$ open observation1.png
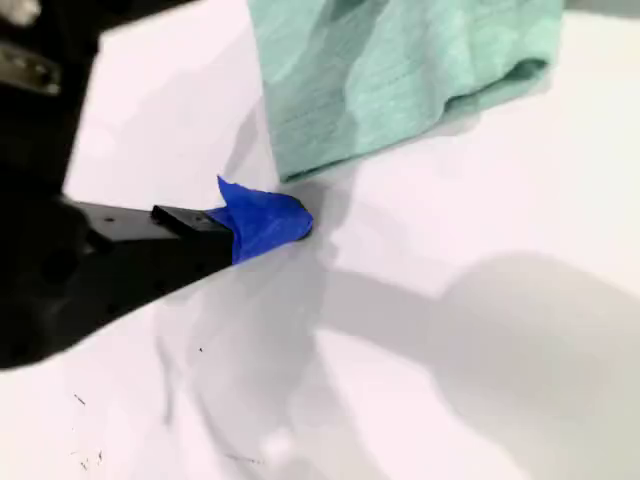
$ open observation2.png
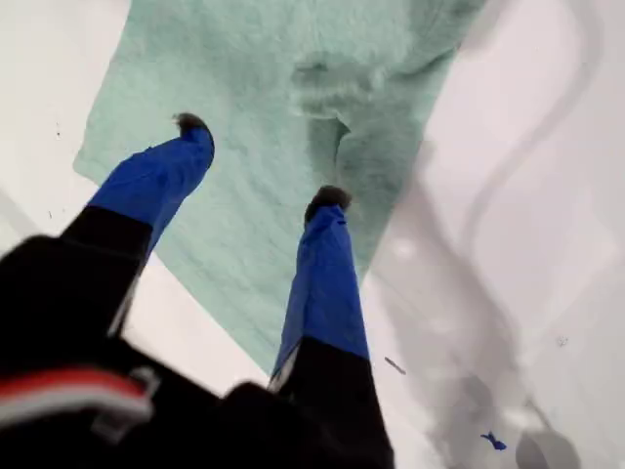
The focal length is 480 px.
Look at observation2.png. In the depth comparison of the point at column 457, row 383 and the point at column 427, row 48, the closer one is the point at column 427, row 48.
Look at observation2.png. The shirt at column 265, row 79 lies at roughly 27.2 centimetres from the camera.
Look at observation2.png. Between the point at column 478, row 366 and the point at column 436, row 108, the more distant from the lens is the point at column 478, row 366.
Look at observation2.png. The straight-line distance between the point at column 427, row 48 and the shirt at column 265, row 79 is 9.1 centimetres.
